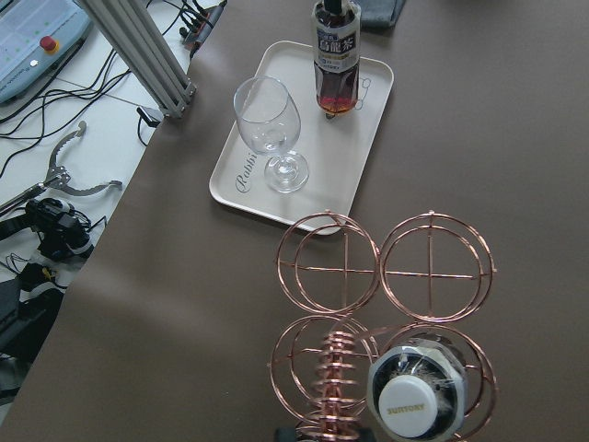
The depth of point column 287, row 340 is fifty-nine centimetres.
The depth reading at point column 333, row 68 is fifty-six centimetres.
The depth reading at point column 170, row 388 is fifty-nine centimetres.
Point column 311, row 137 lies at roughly sixty-seven centimetres from the camera.
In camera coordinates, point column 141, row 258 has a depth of sixty-five centimetres.
